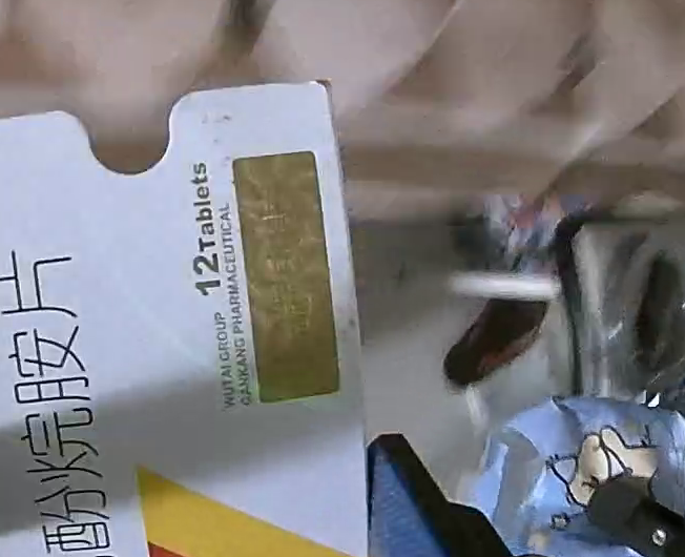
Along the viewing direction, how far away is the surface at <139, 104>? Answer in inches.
The distance from the camera to the surface at <139, 104> is 7.3 inches.
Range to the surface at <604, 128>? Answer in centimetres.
The surface at <604, 128> appears at a camera distance of 27.8 centimetres.
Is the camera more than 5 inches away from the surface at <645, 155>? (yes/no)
Yes
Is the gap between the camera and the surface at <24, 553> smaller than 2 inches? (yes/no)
No
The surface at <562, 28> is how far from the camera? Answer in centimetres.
The z-distance from the camera to the surface at <562, 28> is 25.0 centimetres.
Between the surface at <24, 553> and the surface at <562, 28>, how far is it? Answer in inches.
The actual distance between the surface at <562, 28> and the surface at <24, 553> is close to 10.4 inches.
